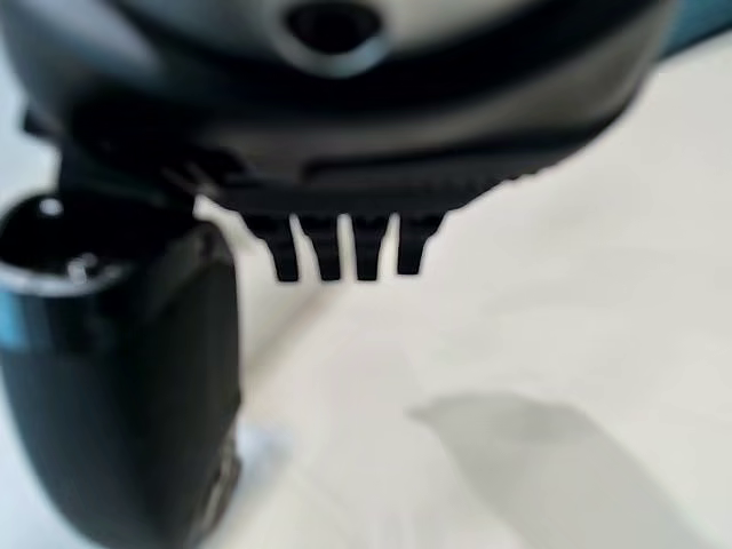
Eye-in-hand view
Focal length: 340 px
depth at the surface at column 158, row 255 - 2.5in
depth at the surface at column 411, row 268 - 5.1in
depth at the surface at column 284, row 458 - 14.4in
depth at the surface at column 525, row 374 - 10.7in
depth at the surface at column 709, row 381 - 8.0in
